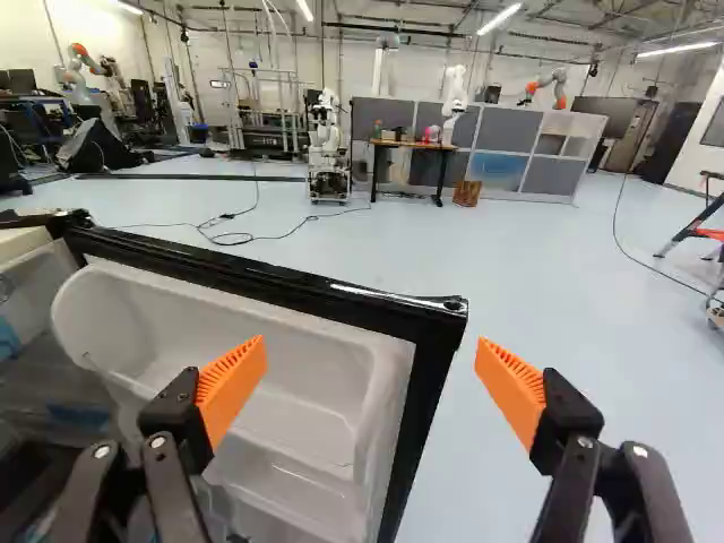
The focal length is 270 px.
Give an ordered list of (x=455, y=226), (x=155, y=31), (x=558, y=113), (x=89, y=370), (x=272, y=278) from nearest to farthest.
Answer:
(x=272, y=278), (x=89, y=370), (x=455, y=226), (x=558, y=113), (x=155, y=31)

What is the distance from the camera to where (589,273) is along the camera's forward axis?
2181 mm

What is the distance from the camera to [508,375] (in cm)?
14.1

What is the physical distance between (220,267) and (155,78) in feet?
32.05

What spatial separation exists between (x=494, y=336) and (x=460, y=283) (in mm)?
535

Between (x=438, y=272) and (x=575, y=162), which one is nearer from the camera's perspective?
(x=438, y=272)

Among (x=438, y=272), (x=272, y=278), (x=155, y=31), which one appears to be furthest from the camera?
(x=155, y=31)

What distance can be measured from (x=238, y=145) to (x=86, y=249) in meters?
6.15

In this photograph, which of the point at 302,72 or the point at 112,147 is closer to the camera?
the point at 112,147

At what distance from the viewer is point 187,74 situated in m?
6.76

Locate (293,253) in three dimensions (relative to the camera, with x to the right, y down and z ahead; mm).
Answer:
(-617, -224, 2099)

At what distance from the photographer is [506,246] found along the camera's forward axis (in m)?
2.56

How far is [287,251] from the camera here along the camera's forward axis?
6.980 ft

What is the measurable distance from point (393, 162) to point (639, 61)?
7725mm

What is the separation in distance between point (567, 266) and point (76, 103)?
630.1 cm

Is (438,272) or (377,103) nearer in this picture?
(438,272)

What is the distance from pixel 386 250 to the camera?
226.4 centimetres

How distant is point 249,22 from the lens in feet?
20.39

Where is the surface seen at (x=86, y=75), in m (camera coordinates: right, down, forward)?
(-4.433, -3.216, 3.937)

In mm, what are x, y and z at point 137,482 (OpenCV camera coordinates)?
(-91, 77, 101)

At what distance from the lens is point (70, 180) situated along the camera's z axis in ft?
11.26

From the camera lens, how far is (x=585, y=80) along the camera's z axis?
660.8 centimetres

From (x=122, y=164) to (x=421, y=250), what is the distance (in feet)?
15.98
